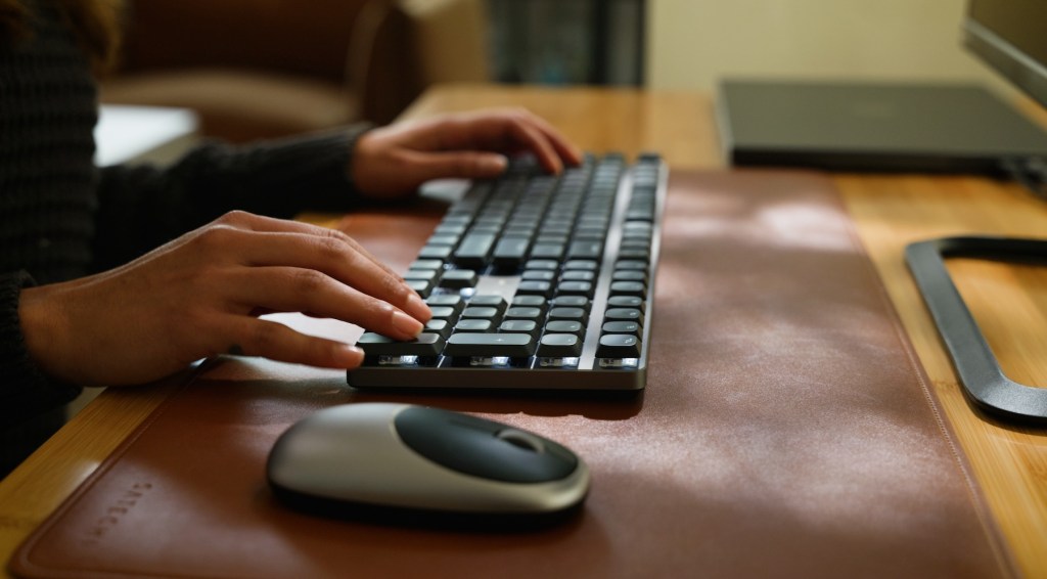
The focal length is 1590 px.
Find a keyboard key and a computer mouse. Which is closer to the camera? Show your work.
Keyboard key: at (490, 346), depth: about 63.4 cm
Computer mouse: at (423, 470), depth: about 53.9 cm
Comparison: 53.9 < 63.4
Answer: computer mouse
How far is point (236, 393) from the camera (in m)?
0.64
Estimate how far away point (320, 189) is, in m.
0.92
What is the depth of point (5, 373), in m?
0.65
